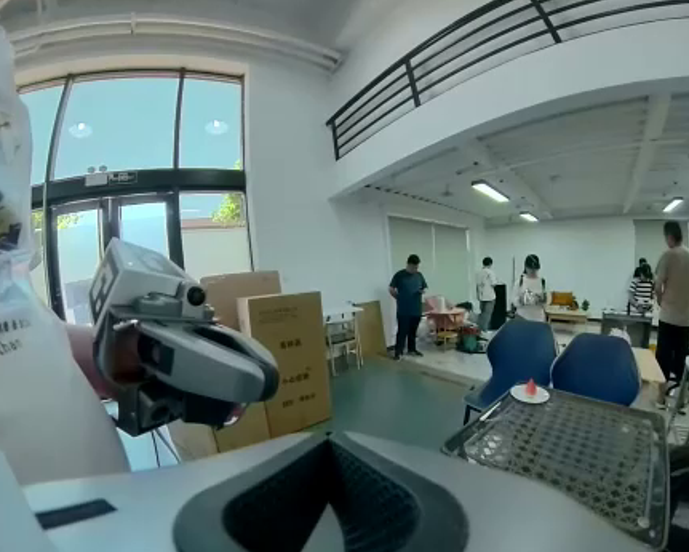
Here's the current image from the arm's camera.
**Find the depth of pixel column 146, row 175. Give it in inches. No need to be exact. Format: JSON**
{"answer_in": 97}

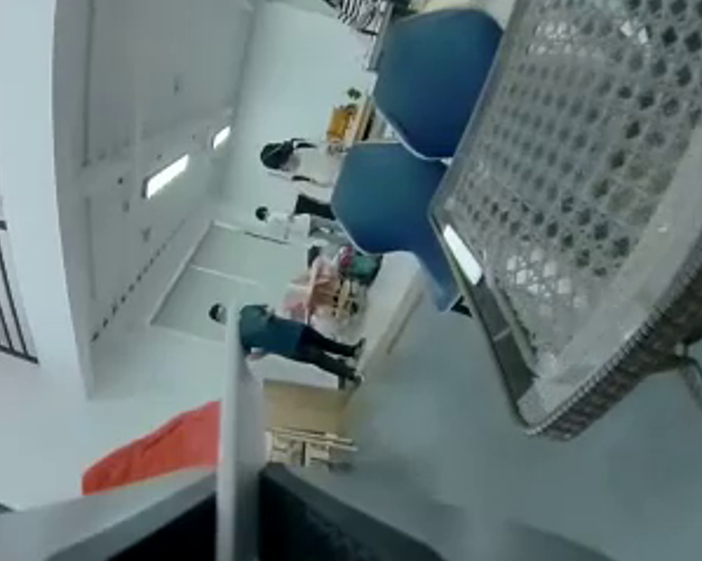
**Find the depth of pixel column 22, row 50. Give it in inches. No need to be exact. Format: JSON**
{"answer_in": 45}

